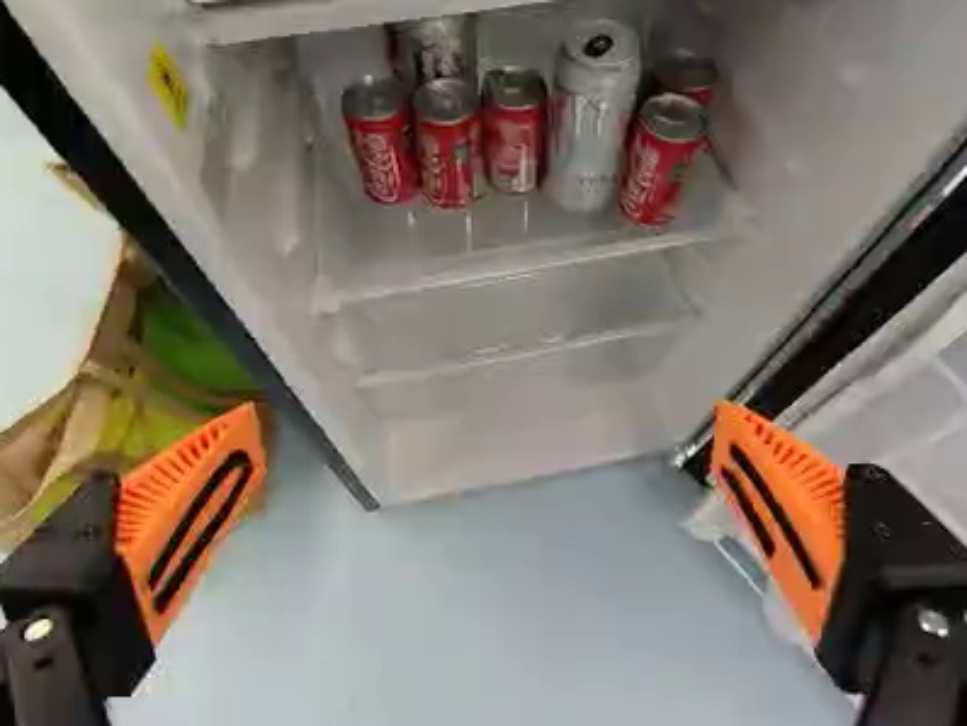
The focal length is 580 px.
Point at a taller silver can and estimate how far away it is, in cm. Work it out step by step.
Location: (598, 117)
Edge pixels: (575, 212), (605, 20)
Size in the image = sqrt((605 - 575)**2 + (212 - 20)**2) = 194 px
True size ~ 15.8 cm
Depth = focal length * true size / size in the image = 580 * 15.8 / 194 = 47.2 cm
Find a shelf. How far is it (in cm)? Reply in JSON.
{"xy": [496, 248], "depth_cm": 49.2}
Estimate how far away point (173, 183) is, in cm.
25.0
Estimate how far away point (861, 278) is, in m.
0.426
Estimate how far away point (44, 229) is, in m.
1.028
